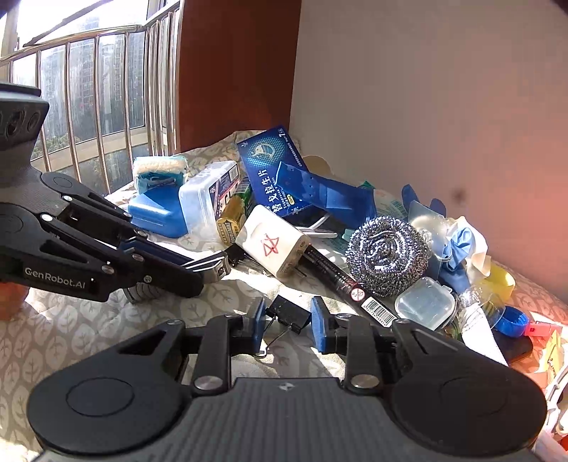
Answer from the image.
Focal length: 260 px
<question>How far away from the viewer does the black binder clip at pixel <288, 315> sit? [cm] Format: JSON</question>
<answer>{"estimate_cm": 14.9}</answer>
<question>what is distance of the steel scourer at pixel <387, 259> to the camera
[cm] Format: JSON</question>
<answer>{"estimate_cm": 17.4}</answer>
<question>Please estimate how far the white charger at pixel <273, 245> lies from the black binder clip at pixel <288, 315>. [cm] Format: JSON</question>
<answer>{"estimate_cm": 6.5}</answer>
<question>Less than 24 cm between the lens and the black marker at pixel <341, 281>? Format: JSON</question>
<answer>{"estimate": true}</answer>
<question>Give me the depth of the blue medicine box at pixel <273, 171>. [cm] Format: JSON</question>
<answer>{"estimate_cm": 25.5}</answer>
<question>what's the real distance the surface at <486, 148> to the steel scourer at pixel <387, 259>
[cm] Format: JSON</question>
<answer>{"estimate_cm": 21.6}</answer>
